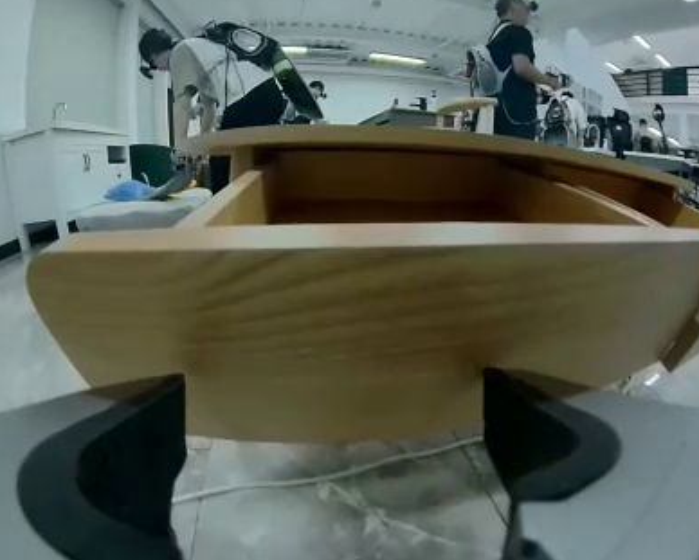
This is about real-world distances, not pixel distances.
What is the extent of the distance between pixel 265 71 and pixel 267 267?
1.425 m

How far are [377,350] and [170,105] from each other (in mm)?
5435

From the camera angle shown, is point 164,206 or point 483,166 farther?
point 164,206

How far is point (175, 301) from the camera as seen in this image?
77 millimetres

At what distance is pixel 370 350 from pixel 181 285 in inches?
2.53

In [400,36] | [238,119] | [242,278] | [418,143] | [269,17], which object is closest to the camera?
[242,278]

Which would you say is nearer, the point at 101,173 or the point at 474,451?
the point at 474,451

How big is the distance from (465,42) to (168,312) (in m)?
6.173

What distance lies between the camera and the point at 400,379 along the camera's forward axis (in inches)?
4.01

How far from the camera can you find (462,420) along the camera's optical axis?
124mm

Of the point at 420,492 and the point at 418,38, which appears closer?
the point at 420,492

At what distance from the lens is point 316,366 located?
0.311 feet

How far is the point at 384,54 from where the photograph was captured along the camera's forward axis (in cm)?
422.2

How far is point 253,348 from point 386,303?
47 millimetres

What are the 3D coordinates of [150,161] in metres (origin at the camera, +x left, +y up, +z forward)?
(1.915, 1.102, 2.074)

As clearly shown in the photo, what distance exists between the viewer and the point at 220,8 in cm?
259.5

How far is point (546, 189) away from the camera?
0.875 ft

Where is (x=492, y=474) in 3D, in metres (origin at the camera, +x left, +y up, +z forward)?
(-0.215, -0.298, 0.347)

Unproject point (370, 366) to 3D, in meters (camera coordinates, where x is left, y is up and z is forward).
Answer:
(-0.007, -0.031, 0.097)

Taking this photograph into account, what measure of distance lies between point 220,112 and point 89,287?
4.426 feet

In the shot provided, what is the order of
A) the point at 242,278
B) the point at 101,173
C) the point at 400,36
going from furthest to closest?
1. the point at 400,36
2. the point at 101,173
3. the point at 242,278

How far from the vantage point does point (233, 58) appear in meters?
0.952

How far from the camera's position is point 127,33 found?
1831 mm
